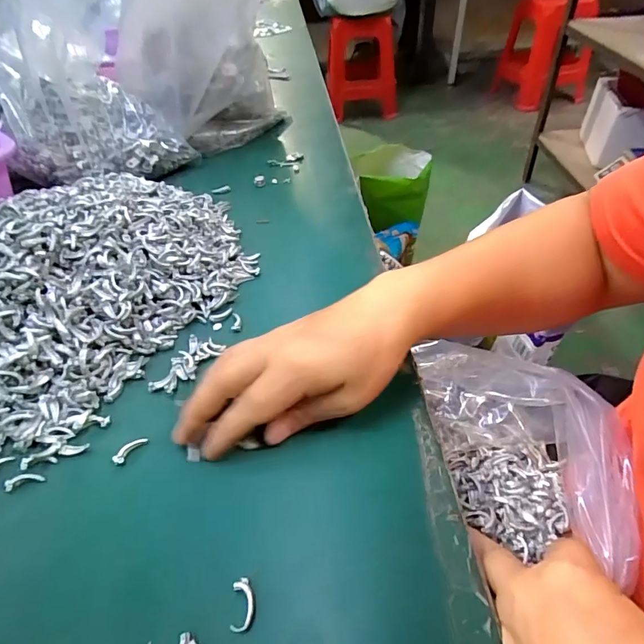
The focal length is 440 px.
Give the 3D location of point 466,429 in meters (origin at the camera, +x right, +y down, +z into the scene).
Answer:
(0.117, 0.087, 0.350)

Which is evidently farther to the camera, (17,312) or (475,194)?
(475,194)

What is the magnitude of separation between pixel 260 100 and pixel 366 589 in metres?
0.553

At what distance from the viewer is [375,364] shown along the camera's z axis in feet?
0.816

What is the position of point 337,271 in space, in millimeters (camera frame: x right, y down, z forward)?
(15, -45, 392)

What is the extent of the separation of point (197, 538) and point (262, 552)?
36mm

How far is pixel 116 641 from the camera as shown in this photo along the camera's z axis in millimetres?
207

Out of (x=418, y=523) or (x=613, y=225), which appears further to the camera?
(x=613, y=225)

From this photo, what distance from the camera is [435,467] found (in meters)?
0.252

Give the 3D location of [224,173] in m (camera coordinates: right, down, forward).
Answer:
(-0.116, -0.178, 0.522)

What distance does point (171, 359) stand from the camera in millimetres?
320

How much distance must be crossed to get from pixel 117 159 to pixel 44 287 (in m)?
0.227

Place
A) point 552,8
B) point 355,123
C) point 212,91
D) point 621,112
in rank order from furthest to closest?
point 355,123
point 552,8
point 621,112
point 212,91

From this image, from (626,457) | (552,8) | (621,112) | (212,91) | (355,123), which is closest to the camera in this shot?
(626,457)

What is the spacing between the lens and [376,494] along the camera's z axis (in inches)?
9.66

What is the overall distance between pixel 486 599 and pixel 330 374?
0.427 ft

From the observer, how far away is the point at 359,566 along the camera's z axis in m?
0.221

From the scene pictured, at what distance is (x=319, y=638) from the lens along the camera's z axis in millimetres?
200

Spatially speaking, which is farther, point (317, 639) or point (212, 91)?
point (212, 91)

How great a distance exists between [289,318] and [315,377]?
12.4 cm

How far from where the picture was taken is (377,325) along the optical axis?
0.825 feet

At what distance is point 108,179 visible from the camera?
0.433 meters

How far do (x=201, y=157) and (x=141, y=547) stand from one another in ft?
1.480
